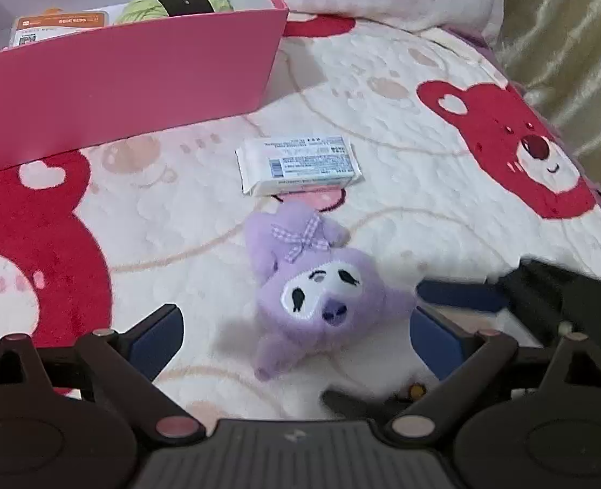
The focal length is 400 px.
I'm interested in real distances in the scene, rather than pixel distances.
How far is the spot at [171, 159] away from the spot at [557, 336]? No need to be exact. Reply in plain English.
About 0.28 meters apart.
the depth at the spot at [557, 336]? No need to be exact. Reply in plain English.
The depth is 0.16 meters.
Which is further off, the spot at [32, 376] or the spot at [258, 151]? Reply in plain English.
the spot at [258, 151]
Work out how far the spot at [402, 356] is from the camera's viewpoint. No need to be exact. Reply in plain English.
Around 0.25 meters.
